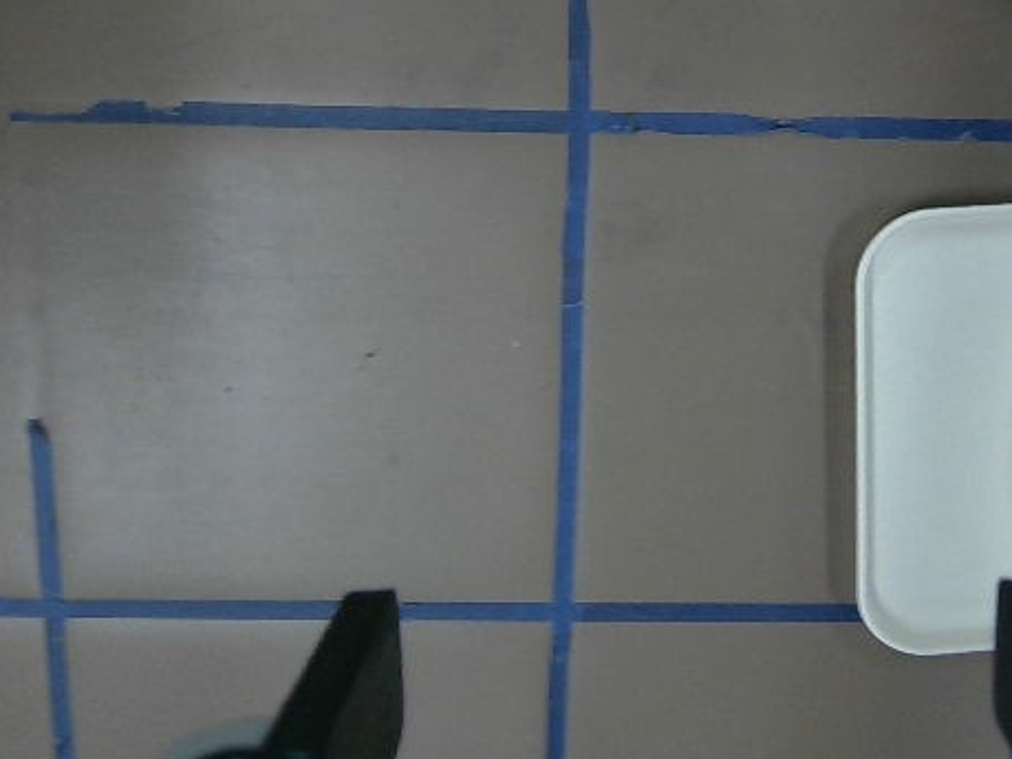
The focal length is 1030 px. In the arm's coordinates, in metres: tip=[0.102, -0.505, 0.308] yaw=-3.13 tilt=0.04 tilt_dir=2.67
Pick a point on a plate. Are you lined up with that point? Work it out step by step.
Plate: pixel (975, 296)
Where the gripper would land: (620, 279)
Gap right in the image ≈ 0.165 m
Gap up in the image ≈ -0.014 m
Image right, in the arm's axes = (cos(yaw), sin(yaw)) = (cos(-3.13), sin(-3.13)) = (-1.000, -0.012)
Image up, in the arm's axes = (-sin(yaw), cos(yaw)) = (0.012, -1.000)
Move = gap right × image right + gap up × image up = 0.165 × (-1.000, -0.012) + (-0.014) × (0.012, -1.000) = (-0.165, 0.012) m
New position = tip + move = (0.102, -0.505) + (-0.165, 0.012) = (-0.063, -0.493) m
Distance to move = √((-0.165)² + 0.012²) = 0.165 m
Lined up (within 0.02 m)? 0.165 ≥ 0.02, so no
